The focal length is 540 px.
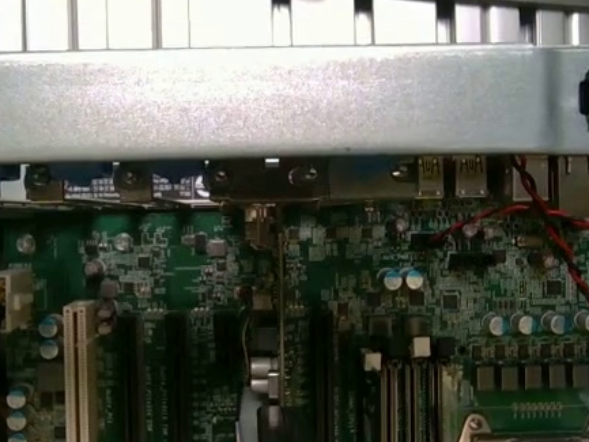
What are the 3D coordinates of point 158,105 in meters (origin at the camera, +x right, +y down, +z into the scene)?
(-0.020, -0.017, 0.078)

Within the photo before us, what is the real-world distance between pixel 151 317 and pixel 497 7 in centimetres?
21.4

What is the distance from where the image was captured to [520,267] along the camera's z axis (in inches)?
9.56

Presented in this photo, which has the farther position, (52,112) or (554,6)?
(554,6)

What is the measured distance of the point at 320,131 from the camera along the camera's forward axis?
0.081 meters

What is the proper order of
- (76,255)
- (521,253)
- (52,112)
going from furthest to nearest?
(521,253)
(76,255)
(52,112)

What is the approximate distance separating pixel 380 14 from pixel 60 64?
0.685ft

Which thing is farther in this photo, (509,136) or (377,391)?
(377,391)

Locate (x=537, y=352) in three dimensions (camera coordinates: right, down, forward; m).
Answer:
(0.106, 0.058, 0.244)

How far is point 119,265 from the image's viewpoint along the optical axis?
0.224 meters

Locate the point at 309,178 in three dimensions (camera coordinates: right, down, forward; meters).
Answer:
(0.003, -0.009, 0.121)

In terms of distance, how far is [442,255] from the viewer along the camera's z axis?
23.9 cm

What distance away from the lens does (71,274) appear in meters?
0.221

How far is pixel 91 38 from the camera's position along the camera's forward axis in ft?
0.784

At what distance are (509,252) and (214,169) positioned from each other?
169 mm

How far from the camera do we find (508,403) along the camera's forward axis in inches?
9.51

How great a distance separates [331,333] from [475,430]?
77mm

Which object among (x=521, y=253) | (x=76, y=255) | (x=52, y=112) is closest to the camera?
(x=52, y=112)

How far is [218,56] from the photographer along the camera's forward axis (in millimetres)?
78

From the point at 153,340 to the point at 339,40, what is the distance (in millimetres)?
161

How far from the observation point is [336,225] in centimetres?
23.4

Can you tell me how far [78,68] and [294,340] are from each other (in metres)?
0.176
